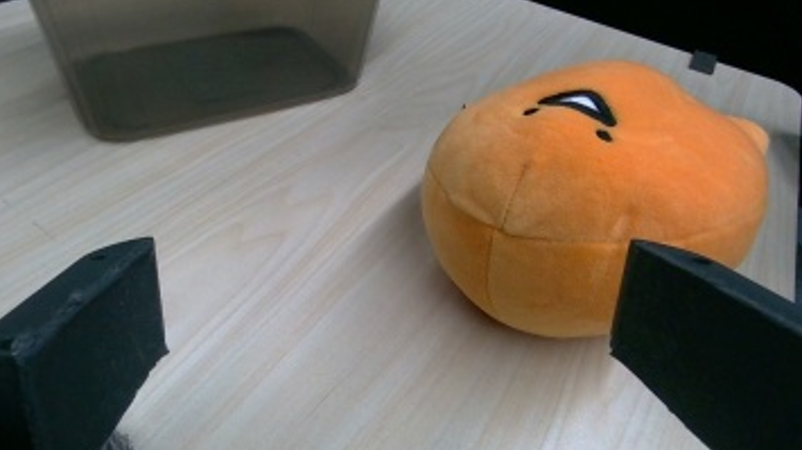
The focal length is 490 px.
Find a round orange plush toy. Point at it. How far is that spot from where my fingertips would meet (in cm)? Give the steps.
Where the fingertips would meet: at (385, 256), depth ~ 11.4 cm
Round orange plush toy: at (588, 161), depth ~ 15.9 cm
Ahead = object depth - fingertip depth = 15.9 - 11.4 = 4.5 cm
Right of the fingertips ~ 7.0 cm
Down from the fingertips ~ -2.8 cm
Straight-line distance = sqrt(ahead**2 + right**2 + down**2) = sqrt(4.5**2 + 7.0**2 + (-2.8)**2) = 8.8 cm
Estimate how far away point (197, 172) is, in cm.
28.7
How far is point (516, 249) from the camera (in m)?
0.172
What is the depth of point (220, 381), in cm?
19.8
